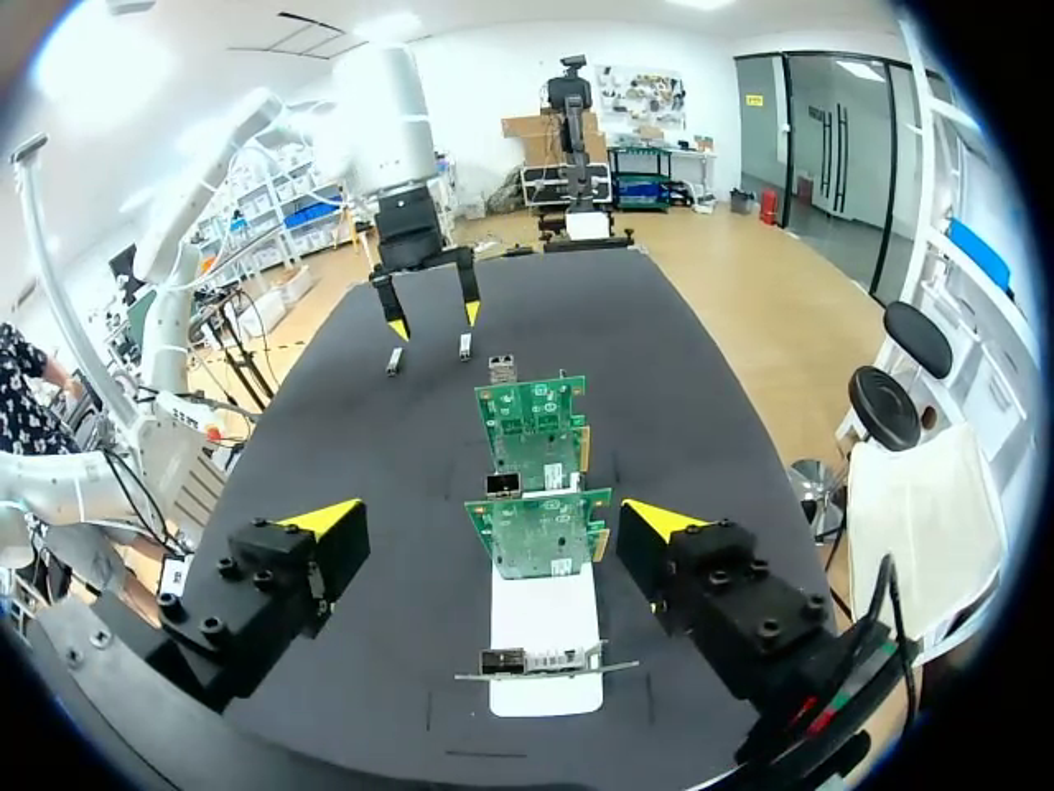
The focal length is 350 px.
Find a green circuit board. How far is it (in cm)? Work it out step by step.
Pixel: (536, 432)
Opposite edges: (487, 440), (589, 430)
Size in the image = √((589 − 487)² + (440 − 430)²) = 102 px
Actual size ≈ 6.7 cm
Distance = focal length × actual size / size in the image = 350 × 6.7 / 102 = 23.0 cm
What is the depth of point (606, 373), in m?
0.411
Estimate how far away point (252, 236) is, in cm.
279.8
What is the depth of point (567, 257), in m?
0.672
